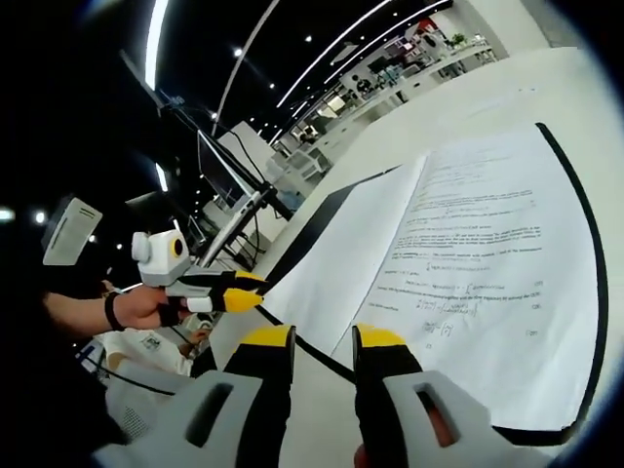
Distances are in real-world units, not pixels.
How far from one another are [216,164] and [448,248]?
1.854ft

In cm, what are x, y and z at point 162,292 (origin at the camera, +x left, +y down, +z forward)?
(21.4, 7.4, 21.4)

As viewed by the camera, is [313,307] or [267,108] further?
[267,108]

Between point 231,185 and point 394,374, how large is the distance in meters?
0.592

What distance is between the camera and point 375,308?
157mm

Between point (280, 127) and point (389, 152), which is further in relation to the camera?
point (280, 127)

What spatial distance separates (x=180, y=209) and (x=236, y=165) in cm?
113.8

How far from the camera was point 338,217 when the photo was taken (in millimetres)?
366

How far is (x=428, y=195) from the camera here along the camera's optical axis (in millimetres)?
205

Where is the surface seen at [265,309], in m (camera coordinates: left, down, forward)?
(0.089, 0.118, 0.320)

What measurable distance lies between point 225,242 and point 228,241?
24 millimetres

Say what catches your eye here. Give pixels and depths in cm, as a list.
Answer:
- printed page (487,264): 10.4 cm

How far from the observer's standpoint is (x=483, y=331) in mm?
80

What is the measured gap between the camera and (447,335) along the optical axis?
0.097 meters

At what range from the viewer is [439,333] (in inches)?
4.00

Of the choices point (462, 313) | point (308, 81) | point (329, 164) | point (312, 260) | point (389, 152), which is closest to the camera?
point (462, 313)

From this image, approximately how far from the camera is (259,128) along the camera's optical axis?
15.930 ft

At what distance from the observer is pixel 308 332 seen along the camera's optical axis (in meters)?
0.196
